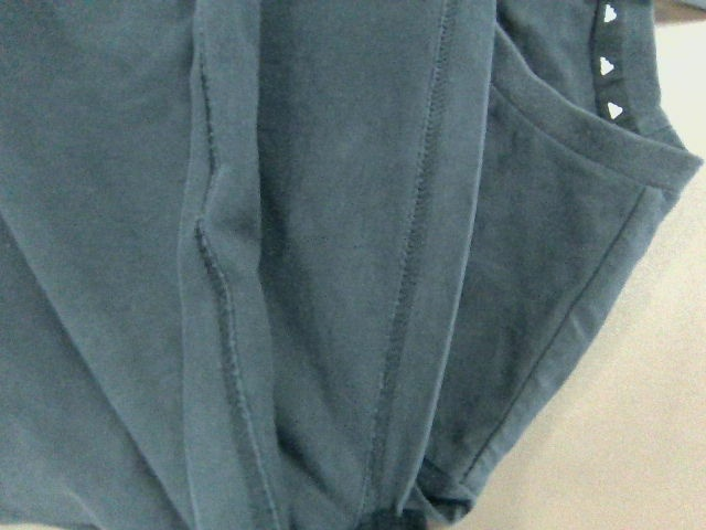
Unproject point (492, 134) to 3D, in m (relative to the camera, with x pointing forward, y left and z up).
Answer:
(0.201, -0.054, 0.051)

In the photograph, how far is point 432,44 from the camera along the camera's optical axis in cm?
19.3

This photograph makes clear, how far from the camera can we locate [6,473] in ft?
0.563

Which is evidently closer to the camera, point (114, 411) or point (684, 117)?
point (114, 411)

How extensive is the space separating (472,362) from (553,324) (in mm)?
33

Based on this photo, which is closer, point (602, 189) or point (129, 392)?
point (129, 392)

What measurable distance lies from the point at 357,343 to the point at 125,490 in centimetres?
8.9

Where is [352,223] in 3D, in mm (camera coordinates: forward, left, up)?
(185, 1, 14)

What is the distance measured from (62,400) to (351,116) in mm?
143

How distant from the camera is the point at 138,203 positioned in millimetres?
190

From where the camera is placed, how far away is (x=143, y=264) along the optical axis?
184mm

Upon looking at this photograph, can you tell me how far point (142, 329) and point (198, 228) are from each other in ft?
0.133

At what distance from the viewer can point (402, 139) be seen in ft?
0.615

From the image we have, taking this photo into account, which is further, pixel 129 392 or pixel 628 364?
pixel 628 364

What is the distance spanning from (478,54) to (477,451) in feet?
0.481

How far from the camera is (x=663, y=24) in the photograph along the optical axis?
208 millimetres

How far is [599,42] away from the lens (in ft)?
0.668

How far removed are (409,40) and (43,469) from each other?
7.85 inches

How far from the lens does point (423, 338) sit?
0.174 metres

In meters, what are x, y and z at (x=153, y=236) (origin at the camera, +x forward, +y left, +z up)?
(0.187, 0.073, 0.010)

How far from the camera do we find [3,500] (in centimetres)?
17.4
